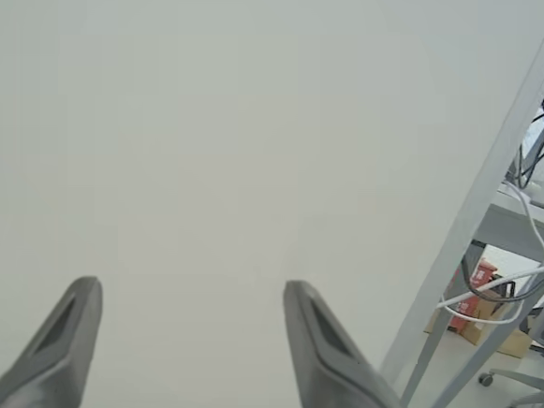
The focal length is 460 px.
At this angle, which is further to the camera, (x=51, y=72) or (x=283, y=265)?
(x=283, y=265)

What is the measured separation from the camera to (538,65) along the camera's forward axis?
520 mm

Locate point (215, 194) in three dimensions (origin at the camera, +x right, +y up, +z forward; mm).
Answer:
(-61, 11, 501)

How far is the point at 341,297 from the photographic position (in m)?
0.56

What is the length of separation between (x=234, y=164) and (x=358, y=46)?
171 mm

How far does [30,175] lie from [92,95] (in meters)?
0.11

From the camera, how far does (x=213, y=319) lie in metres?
0.53

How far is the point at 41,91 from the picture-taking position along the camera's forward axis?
44.0 cm

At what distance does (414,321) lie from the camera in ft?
1.89

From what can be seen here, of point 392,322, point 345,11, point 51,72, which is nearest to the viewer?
point 51,72

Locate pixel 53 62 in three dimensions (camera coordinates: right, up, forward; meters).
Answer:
(-0.215, 0.143, 0.438)

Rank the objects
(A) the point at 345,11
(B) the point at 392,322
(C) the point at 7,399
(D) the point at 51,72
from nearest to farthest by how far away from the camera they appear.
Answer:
(C) the point at 7,399, (D) the point at 51,72, (A) the point at 345,11, (B) the point at 392,322

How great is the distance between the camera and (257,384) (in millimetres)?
558

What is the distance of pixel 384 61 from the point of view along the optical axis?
517 mm

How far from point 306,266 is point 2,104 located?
37.1 cm

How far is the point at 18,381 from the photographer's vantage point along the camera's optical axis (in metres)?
0.07

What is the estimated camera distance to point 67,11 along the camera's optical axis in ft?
1.42

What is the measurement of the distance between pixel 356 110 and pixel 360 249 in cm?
15.3

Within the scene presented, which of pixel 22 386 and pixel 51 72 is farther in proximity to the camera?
pixel 51 72

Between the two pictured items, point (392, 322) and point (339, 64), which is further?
point (392, 322)

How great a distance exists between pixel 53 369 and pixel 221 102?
43.4 cm

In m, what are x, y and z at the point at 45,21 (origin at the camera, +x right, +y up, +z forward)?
(-0.219, 0.180, 0.430)

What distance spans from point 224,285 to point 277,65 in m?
0.24
